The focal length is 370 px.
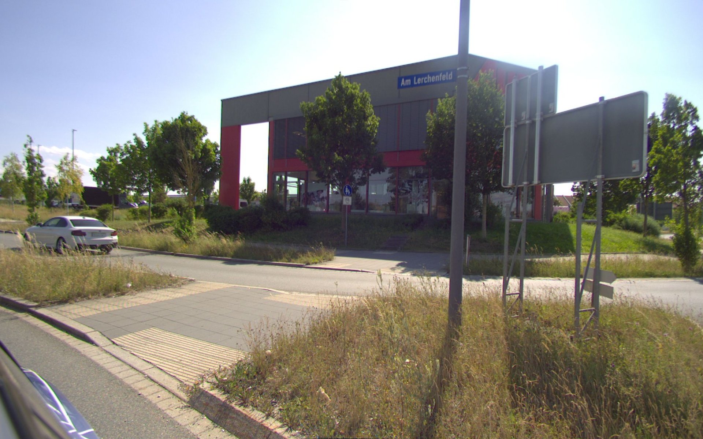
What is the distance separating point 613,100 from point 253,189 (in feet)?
183

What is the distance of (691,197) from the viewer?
1292 centimetres

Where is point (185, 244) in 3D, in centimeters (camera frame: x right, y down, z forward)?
(-747, 119, 1698)

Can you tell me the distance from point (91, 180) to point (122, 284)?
30.1 metres

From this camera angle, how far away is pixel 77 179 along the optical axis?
122 feet

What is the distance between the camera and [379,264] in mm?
13178

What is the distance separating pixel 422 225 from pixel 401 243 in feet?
17.7

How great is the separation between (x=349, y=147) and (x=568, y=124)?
15.3m

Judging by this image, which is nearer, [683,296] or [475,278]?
[683,296]

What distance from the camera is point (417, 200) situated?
25845 millimetres

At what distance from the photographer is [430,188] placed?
25.3 metres

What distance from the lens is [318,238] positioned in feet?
69.0

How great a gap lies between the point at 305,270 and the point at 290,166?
20.7 metres

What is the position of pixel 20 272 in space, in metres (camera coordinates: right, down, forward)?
(-6.74, 1.10, 7.57)

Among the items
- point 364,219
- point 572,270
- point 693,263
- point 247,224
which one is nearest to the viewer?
point 572,270

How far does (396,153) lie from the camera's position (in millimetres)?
26635

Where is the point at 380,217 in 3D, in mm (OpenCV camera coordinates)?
(2596, -81, 27098)

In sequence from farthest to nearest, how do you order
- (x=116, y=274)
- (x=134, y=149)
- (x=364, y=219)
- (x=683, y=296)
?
(x=134, y=149) → (x=364, y=219) → (x=683, y=296) → (x=116, y=274)

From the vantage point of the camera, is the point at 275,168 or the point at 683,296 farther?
the point at 275,168

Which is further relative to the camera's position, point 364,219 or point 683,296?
point 364,219

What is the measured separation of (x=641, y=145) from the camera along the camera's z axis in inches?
153

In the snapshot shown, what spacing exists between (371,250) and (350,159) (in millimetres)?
5174

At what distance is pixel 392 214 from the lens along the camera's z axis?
26.7 metres
